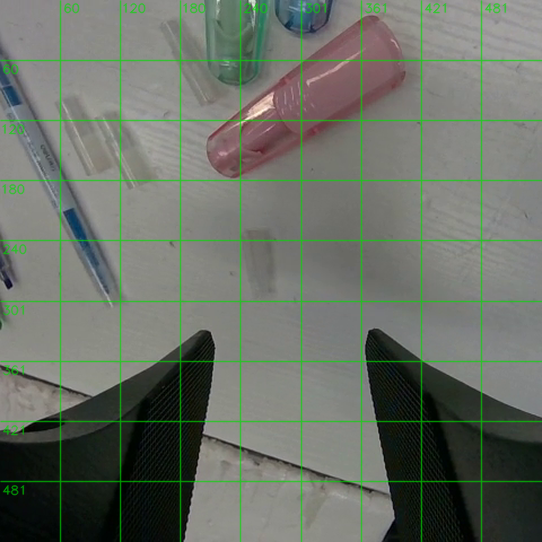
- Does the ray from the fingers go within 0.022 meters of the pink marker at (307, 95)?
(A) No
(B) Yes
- (A) No
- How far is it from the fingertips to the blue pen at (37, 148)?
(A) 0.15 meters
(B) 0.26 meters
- (A) 0.15 meters
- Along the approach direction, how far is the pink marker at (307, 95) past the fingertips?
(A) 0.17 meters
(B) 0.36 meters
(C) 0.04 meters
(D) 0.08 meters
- (D) 0.08 meters
